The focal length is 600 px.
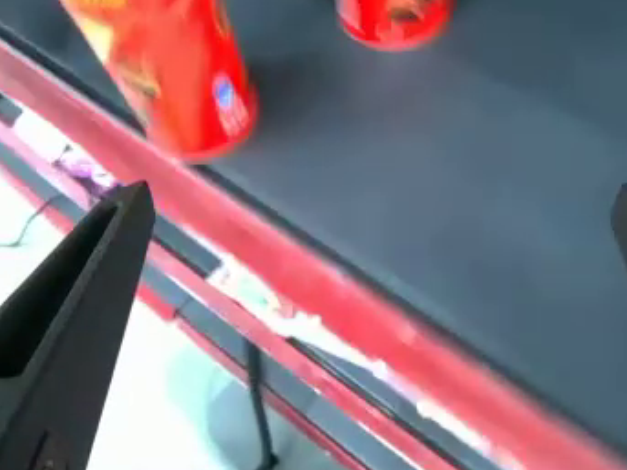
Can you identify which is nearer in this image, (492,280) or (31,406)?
(31,406)

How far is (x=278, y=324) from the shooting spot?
2.341 feet

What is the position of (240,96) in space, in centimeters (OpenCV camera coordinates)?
(-3.6, -6.8, 29.6)

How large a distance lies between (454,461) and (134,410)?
80.1 centimetres

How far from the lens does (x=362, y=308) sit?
0.897ft

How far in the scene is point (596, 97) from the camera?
0.995 ft

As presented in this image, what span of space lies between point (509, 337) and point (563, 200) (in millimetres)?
74

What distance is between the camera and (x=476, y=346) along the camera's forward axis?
0.25 meters

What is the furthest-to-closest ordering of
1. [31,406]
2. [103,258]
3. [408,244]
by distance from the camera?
1. [408,244]
2. [103,258]
3. [31,406]

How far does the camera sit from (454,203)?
286 mm

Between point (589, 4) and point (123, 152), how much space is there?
11.09 inches

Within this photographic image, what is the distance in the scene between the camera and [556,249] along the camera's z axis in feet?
0.88

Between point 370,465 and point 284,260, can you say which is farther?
point 370,465

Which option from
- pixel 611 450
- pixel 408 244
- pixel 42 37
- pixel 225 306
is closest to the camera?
pixel 611 450

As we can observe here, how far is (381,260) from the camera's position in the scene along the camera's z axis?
0.28m

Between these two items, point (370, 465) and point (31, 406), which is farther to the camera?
point (370, 465)

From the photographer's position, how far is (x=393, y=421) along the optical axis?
0.66 m

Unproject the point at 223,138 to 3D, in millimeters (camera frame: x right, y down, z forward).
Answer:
(-45, -49, 305)

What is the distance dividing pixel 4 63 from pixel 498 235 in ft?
1.11

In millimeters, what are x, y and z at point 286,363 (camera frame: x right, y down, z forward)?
(-33, 155, 731)

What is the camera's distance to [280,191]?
30.1 cm

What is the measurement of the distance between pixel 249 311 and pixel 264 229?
451 mm

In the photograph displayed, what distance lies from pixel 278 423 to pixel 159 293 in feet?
1.16
